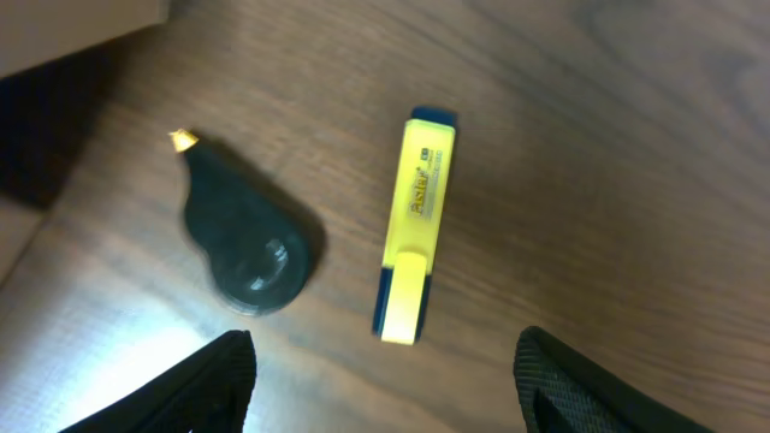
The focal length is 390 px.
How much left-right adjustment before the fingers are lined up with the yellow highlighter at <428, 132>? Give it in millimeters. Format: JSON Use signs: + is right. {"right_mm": 23}
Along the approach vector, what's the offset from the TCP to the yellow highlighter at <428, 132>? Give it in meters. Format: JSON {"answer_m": 0.124}
